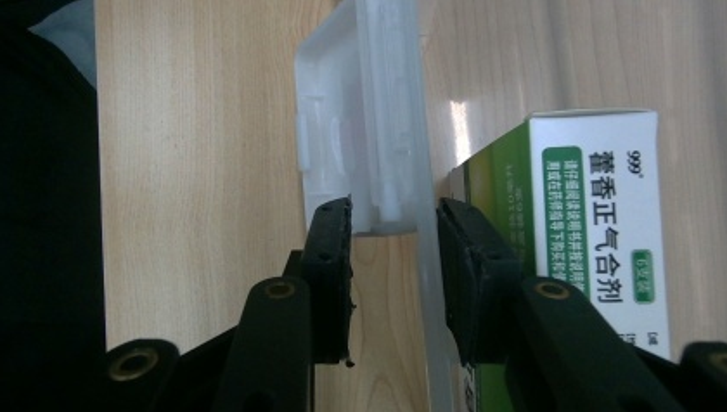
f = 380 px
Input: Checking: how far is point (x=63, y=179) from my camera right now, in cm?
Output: It's roughly 24 centimetres from the lens.
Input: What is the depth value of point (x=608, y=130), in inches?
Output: Maybe 3 inches.
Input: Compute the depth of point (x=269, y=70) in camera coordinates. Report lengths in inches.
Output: Close to 7 inches.
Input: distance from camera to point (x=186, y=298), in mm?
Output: Around 181 millimetres.
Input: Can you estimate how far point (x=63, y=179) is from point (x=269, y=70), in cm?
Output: About 16 centimetres.
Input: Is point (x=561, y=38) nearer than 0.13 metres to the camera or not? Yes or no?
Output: No.
